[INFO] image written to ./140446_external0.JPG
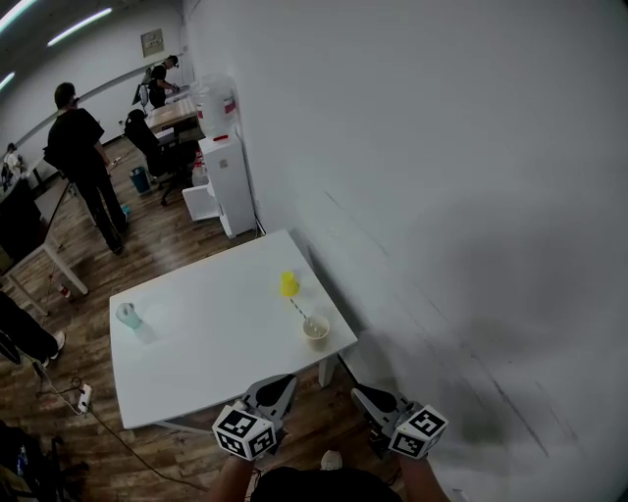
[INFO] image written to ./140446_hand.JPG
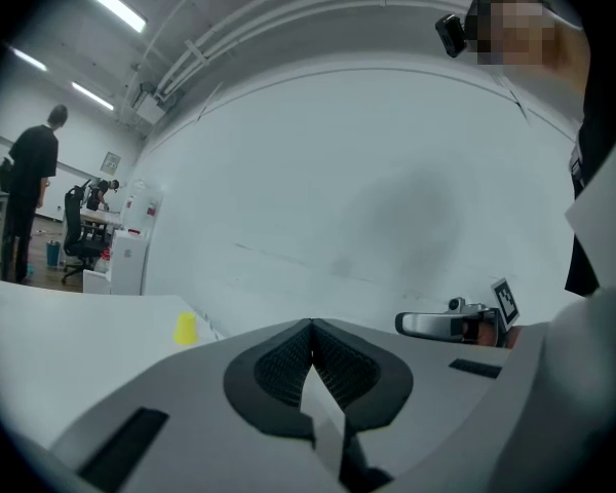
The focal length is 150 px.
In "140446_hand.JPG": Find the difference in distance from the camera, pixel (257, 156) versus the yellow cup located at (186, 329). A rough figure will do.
31 centimetres
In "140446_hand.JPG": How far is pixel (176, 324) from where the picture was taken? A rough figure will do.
39 centimetres
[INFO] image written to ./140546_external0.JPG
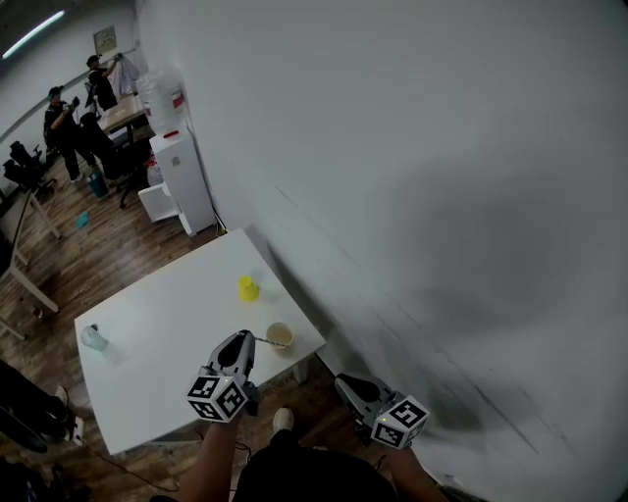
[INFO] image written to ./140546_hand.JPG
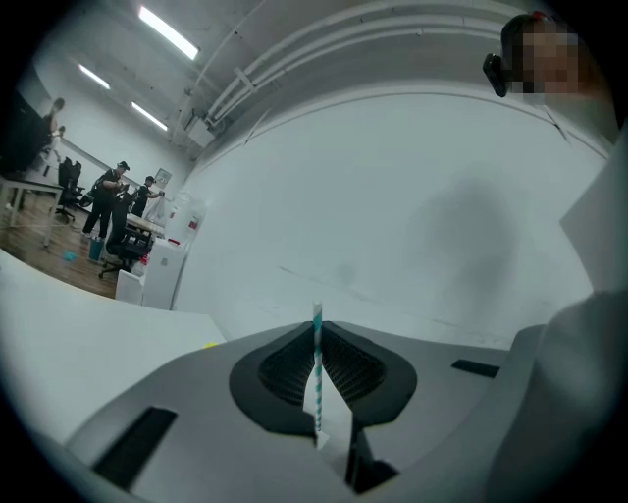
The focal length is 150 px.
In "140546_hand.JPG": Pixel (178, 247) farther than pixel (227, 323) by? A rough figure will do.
45 centimetres
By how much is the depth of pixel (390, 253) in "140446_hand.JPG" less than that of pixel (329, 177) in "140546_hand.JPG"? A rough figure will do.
15 centimetres
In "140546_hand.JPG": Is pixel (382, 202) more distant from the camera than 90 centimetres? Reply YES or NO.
NO
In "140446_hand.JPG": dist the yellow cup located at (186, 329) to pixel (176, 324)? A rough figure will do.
12 centimetres
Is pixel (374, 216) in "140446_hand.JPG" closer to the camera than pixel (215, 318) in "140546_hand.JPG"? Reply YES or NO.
YES
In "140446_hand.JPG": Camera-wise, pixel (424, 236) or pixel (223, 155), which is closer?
pixel (424, 236)
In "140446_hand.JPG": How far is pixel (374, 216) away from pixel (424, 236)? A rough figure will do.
15 centimetres
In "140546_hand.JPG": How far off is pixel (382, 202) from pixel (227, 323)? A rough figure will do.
76 centimetres
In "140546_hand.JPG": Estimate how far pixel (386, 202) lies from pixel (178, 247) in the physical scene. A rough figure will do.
150 centimetres
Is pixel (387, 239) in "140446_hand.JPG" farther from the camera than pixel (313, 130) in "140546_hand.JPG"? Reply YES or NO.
NO
